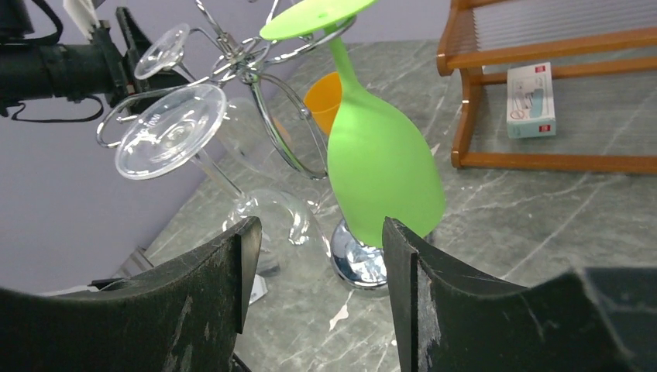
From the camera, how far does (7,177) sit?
56.8cm

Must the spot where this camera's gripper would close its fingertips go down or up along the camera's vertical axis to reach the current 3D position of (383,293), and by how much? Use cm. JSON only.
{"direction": "down", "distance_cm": 12.3}

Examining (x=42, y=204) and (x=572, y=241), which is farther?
(x=42, y=204)

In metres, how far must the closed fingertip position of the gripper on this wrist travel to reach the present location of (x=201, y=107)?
0.099

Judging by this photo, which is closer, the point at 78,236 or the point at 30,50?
the point at 30,50

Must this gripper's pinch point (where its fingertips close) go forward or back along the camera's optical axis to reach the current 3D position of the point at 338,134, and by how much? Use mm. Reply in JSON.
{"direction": "forward", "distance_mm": 79}

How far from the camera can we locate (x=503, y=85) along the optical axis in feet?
1.751

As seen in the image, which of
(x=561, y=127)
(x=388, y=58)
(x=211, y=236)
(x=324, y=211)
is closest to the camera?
(x=561, y=127)

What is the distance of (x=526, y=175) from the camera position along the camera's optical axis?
0.443m

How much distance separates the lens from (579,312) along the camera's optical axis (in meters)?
0.034

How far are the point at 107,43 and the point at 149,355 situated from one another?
0.424 meters

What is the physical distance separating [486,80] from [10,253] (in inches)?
34.51

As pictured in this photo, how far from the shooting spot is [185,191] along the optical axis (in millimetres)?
796

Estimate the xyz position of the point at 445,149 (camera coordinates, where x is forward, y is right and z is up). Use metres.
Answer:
(0.528, 0.175, 0.054)

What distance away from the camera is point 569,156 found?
41.3cm

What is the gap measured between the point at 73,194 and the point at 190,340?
28.99 inches

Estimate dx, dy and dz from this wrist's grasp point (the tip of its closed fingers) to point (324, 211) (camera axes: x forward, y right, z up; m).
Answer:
(0.419, -0.012, -0.026)

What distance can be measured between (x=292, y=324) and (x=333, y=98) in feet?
1.098

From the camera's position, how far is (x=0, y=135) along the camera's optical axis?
551 mm

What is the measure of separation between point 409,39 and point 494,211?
488 mm

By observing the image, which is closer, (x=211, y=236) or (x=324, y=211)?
(x=324, y=211)

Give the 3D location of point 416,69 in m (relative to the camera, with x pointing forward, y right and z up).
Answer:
(0.682, 0.166, 0.234)

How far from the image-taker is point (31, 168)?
588 millimetres

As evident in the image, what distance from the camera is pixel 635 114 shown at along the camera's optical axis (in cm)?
42.4

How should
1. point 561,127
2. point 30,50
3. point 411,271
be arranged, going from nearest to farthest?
point 411,271 < point 30,50 < point 561,127

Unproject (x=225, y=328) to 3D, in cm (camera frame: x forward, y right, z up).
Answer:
(10.1, -3.3, -4.4)

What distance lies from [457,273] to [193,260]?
71mm
